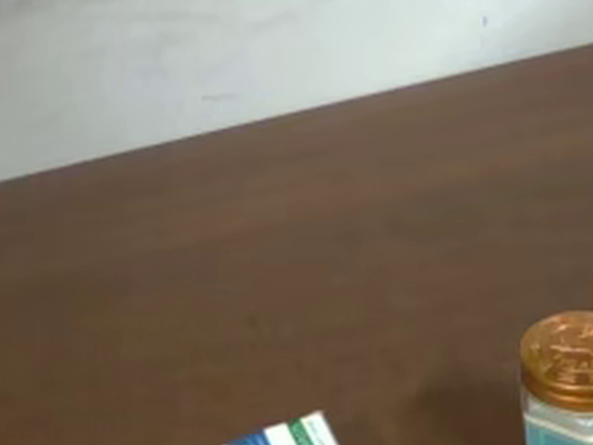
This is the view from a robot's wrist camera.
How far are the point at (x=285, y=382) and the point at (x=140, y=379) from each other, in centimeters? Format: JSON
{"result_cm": 7.2}
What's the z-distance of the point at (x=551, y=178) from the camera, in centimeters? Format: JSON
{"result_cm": 48.0}
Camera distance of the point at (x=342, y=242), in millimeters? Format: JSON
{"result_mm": 471}
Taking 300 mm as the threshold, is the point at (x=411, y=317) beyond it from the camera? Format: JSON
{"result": true}
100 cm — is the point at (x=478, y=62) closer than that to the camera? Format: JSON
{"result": true}
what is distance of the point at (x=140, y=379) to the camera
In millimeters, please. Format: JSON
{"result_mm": 405}
